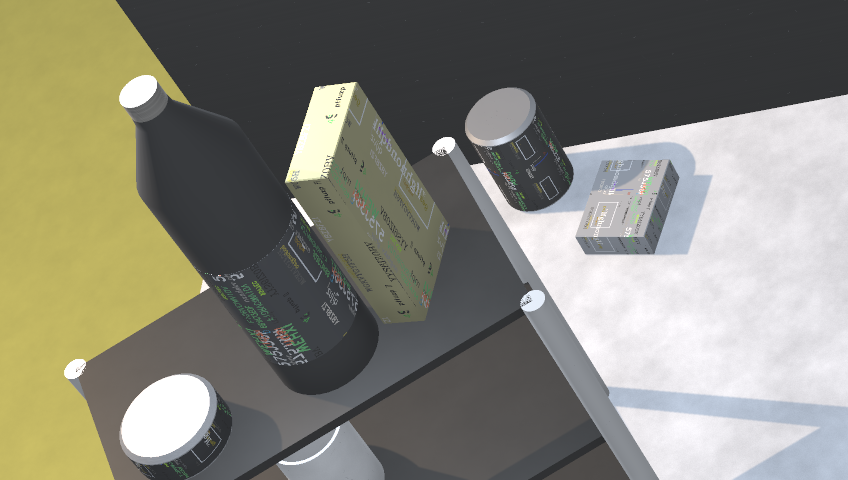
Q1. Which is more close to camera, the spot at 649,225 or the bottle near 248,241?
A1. bottle near 248,241

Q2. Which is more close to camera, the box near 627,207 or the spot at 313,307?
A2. spot at 313,307

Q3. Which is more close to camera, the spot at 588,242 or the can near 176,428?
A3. can near 176,428

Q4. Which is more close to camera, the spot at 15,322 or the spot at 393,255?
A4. spot at 393,255

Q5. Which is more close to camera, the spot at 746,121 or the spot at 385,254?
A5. spot at 385,254

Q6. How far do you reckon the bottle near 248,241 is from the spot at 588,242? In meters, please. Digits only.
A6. 0.65

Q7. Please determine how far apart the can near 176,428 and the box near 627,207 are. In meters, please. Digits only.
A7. 0.63

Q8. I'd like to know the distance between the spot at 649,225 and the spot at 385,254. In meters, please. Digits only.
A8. 0.54

